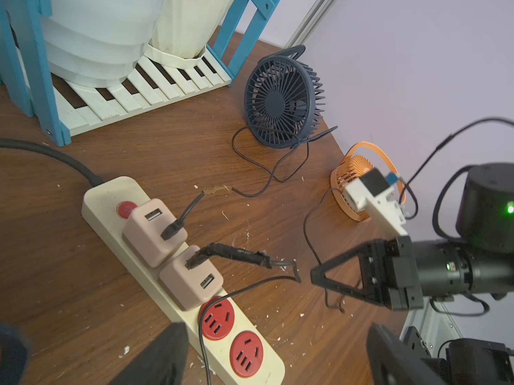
the orange desk fan lateral side relative to the gripper: Right.
jaw tip to the cream power strip distance: 20 centimeters.
remaining end effector advance to the orange desk fan: 40 centimeters.
